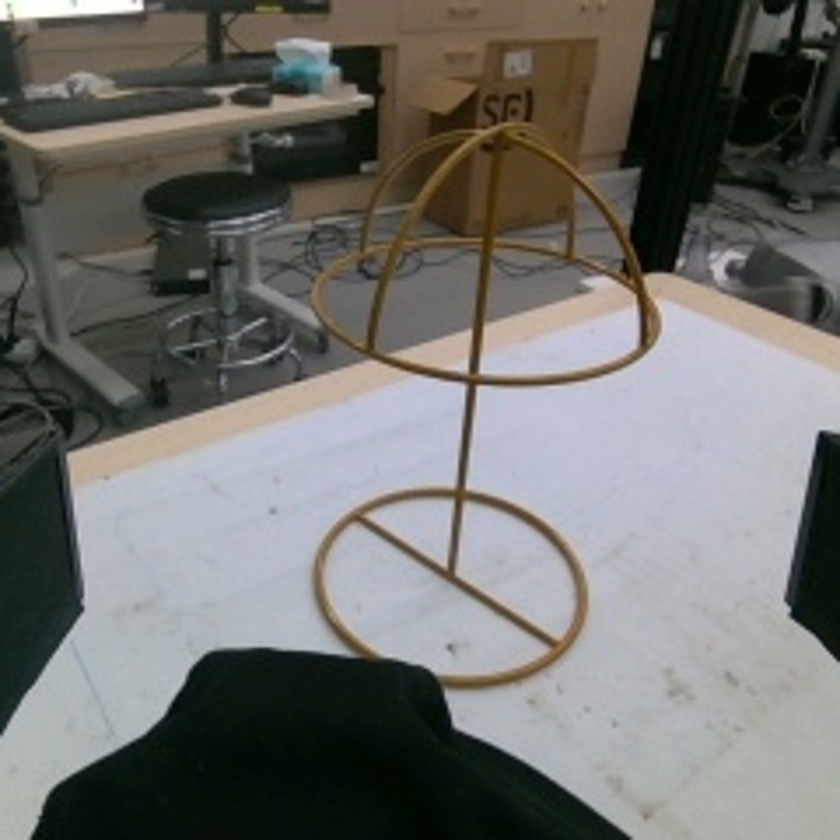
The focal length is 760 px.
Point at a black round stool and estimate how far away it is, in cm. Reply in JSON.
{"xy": [218, 204], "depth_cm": 154.0}
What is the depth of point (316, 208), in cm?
293.3
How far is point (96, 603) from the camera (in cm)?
43.2
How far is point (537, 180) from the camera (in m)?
2.855
